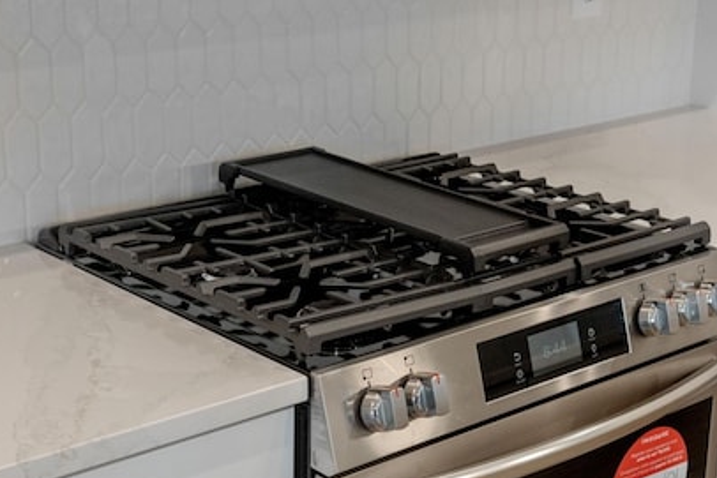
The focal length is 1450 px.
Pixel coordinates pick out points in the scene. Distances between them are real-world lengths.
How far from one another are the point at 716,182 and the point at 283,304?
1.03 m

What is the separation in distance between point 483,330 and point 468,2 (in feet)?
3.14

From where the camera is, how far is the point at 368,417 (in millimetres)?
1617

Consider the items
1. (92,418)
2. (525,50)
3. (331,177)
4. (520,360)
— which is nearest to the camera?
(92,418)

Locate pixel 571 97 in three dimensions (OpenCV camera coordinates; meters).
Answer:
(0.41, -0.27, 2.78)

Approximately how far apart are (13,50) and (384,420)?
78 cm

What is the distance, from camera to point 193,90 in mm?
2195

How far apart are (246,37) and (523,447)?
800 millimetres

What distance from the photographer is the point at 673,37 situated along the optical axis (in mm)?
2963

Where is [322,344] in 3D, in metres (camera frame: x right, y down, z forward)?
(-0.04, 0.12, 1.65)

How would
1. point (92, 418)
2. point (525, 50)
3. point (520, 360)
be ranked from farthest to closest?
1. point (525, 50)
2. point (520, 360)
3. point (92, 418)

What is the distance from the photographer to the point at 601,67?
111 inches

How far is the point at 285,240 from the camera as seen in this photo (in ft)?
6.58

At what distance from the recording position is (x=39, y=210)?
6.80 ft

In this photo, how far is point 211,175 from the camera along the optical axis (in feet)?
7.40

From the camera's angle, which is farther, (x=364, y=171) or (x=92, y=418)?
(x=364, y=171)

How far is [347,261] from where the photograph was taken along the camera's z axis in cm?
193

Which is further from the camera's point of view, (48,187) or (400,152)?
(400,152)

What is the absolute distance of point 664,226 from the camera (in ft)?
6.89

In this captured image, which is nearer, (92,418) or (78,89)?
(92,418)

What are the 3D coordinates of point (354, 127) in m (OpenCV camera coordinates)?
(-0.01, -0.19, 2.44)

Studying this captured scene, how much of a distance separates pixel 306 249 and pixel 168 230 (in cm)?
23

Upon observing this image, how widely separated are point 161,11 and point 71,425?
2.68ft
